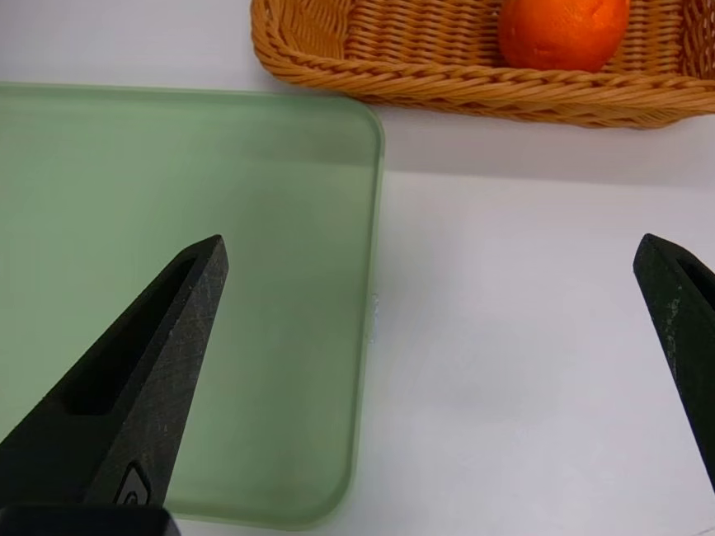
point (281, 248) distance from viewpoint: 35cm.
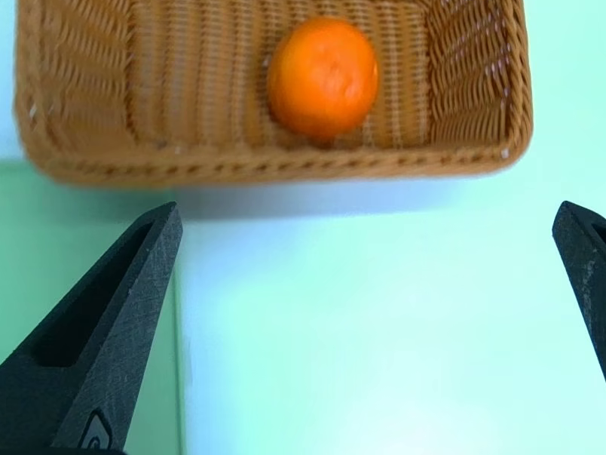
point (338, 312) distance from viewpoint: 35cm.
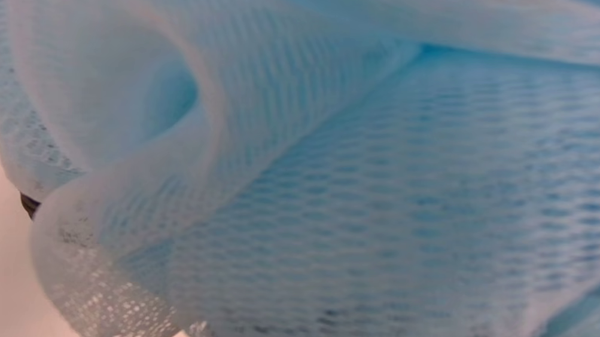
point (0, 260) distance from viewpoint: 31cm.
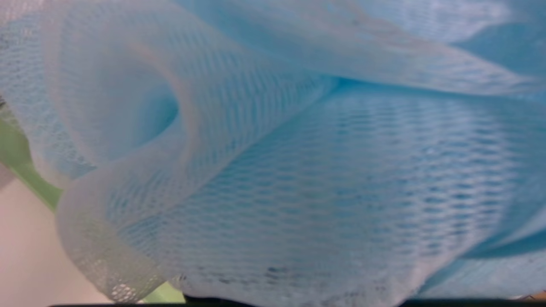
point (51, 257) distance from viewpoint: 24cm.
